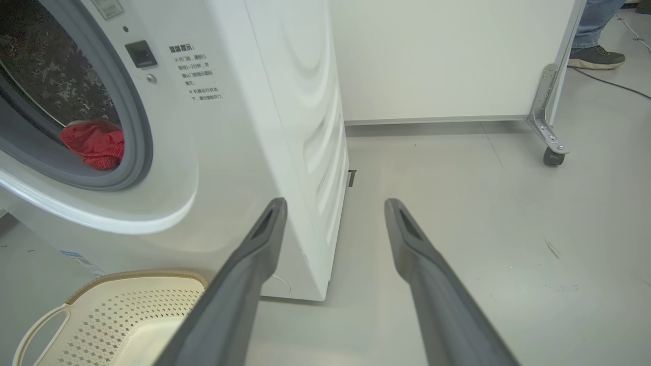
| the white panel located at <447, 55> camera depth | 27.1 inches |
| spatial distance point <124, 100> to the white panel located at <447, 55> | 30.4 inches |
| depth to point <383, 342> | 17.1 inches |
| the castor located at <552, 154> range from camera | 25.8 inches |
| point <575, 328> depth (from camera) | 15.5 inches |
